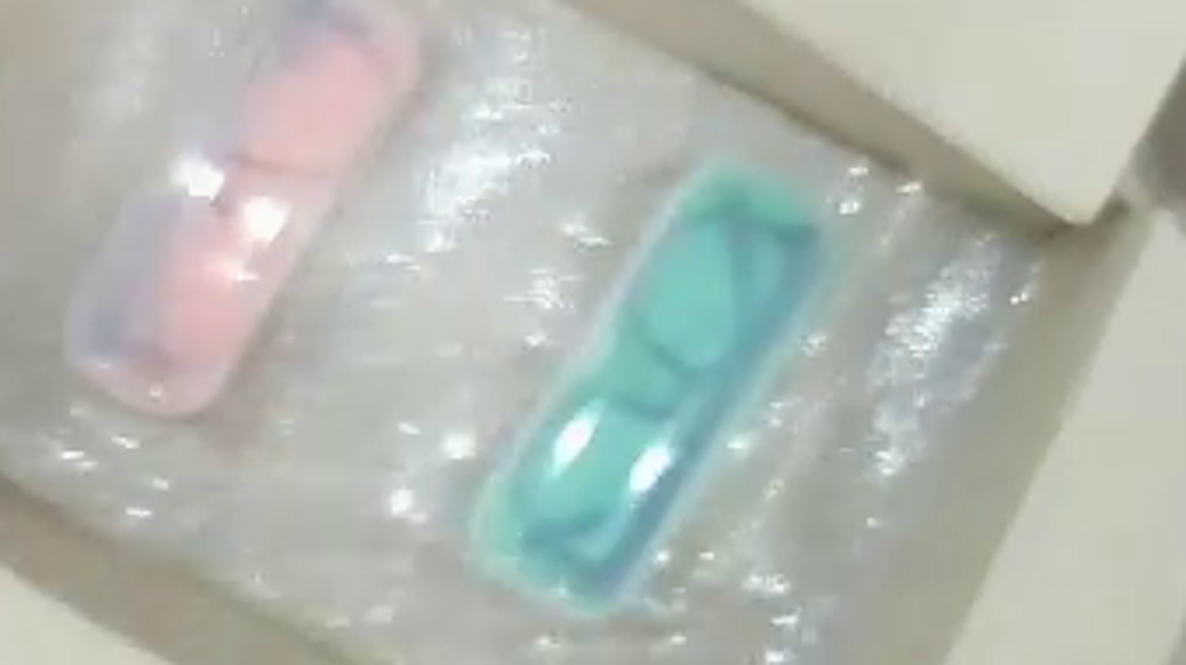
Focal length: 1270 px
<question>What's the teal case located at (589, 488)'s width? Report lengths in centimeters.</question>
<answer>It's about 5.6 centimeters across.</answer>
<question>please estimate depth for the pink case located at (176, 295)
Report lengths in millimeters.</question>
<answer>Roughly 418 millimeters.</answer>
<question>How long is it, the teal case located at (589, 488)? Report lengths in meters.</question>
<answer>Roughly 0.168 meters at its longest.</answer>
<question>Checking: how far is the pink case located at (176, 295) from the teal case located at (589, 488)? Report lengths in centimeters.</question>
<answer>About 16.3 centimeters apart.</answer>
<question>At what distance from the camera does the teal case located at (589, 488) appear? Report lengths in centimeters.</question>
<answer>Its depth is about 44.1 centimeters.</answer>
